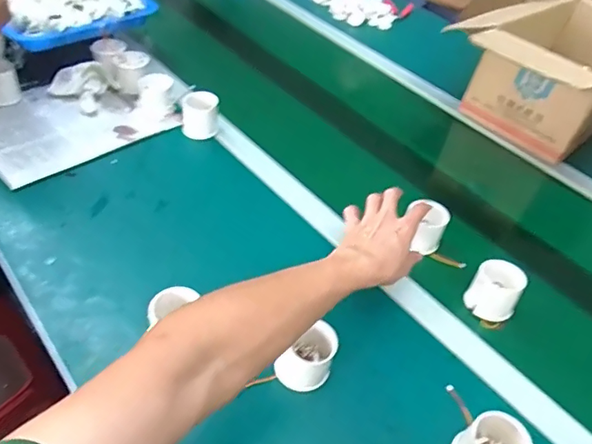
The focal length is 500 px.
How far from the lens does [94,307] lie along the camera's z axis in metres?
0.539

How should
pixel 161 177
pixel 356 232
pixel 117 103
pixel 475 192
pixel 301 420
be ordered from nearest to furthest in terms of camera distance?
pixel 301 420, pixel 356 232, pixel 161 177, pixel 117 103, pixel 475 192

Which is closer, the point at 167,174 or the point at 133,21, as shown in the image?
the point at 167,174

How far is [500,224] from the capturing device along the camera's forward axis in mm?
959

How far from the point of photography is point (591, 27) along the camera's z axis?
1.042 metres

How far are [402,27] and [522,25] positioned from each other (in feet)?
0.857

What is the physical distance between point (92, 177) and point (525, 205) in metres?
0.725

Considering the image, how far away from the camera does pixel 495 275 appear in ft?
1.982

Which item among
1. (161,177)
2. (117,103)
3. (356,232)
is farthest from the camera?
(117,103)

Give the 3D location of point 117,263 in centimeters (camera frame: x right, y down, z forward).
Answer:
(-20.9, 4.8, 58.0)

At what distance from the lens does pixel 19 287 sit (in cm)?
54.6

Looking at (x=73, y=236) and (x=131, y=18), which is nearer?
(x=73, y=236)

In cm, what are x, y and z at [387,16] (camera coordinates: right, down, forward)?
(21.3, -47.9, 117.8)

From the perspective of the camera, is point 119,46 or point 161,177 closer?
point 161,177

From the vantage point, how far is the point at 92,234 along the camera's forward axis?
0.597 meters

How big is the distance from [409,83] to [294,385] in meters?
0.666

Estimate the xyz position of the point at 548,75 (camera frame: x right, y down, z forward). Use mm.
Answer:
(391, -227, 794)

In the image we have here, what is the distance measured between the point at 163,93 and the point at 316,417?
1.710ft

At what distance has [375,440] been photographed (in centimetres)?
48.2

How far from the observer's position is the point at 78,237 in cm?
59.4

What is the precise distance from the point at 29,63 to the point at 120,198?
1.055 ft

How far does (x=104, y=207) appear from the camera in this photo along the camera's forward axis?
0.626 m

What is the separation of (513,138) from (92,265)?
71.7 centimetres
